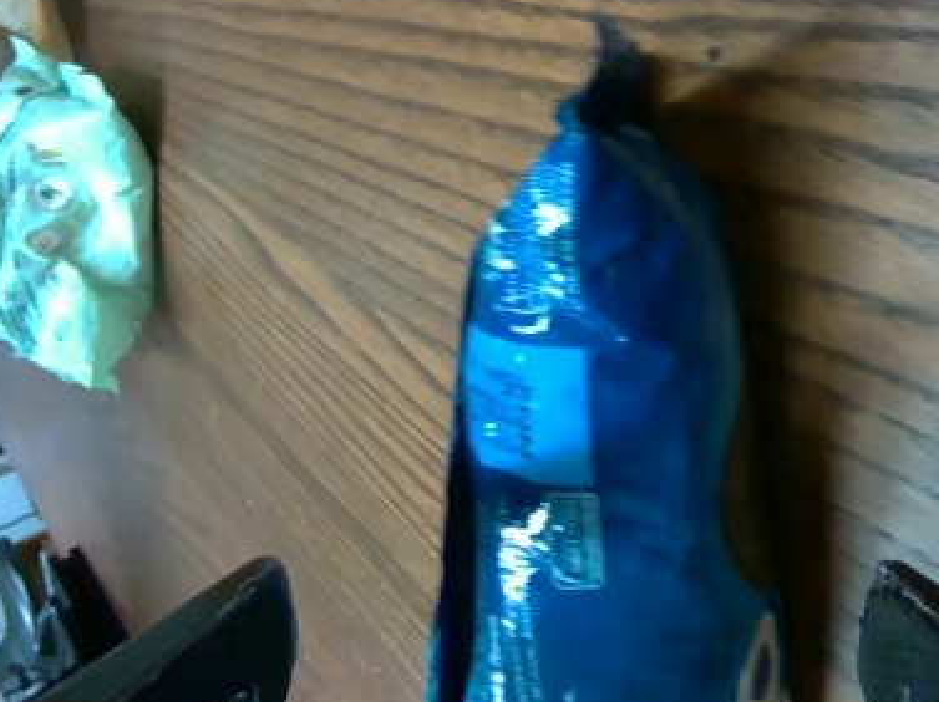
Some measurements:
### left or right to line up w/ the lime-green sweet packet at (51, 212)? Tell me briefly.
From the hand's current position, the lime-green sweet packet at (51, 212) is to the left.

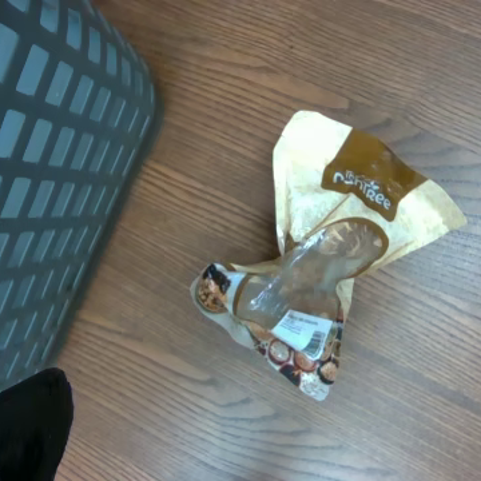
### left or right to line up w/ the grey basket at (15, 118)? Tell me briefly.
From the hand's current position, the grey basket at (15, 118) is to the left.

